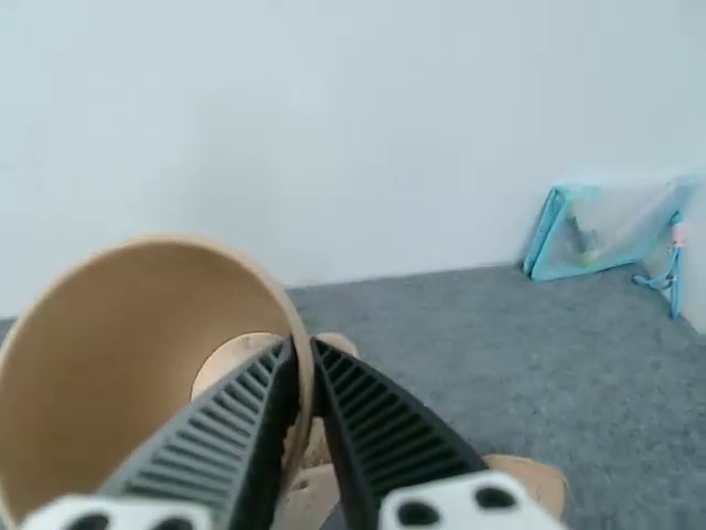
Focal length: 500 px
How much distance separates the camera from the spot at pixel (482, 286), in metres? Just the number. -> 0.572
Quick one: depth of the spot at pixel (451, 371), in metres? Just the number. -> 0.467
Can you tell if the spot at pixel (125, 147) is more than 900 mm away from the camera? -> nope
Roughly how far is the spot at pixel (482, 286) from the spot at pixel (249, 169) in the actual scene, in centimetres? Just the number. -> 29.1
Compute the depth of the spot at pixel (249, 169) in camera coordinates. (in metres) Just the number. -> 0.468
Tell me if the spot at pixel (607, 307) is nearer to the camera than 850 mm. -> yep
